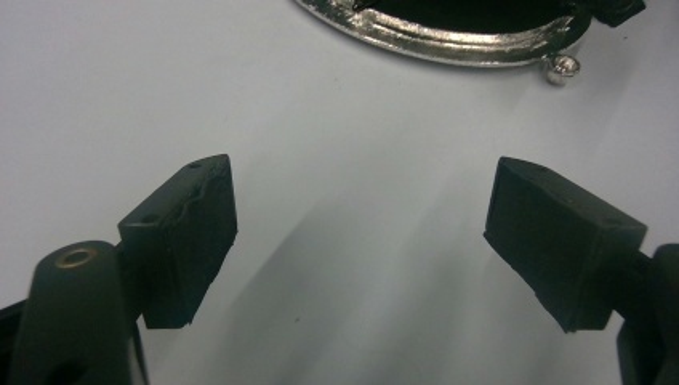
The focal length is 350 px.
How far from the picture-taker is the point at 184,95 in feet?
0.499

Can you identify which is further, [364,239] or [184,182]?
[364,239]

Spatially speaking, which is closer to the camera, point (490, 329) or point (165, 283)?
point (165, 283)

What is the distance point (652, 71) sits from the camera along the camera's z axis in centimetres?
15.4

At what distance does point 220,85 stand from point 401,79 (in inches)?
3.17

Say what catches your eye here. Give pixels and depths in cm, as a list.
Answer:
- small silver stud (564, 71): 14.8 cm

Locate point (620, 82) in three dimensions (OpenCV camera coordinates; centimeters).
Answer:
(12.3, -4.8, 15.1)

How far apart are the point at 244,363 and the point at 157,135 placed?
0.315 ft

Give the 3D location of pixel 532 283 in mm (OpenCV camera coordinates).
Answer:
(46, 22, 83)

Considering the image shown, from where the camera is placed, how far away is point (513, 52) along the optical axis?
5.90 inches

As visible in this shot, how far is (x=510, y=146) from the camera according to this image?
0.446 feet

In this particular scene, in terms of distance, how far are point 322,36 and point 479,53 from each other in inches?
2.88

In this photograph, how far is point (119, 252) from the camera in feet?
0.216

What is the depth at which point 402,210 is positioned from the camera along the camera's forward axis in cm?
12.4

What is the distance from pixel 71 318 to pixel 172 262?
0.019 meters

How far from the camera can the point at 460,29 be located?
0.504ft

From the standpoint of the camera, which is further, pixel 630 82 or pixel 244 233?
pixel 630 82

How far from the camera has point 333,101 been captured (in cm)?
14.9
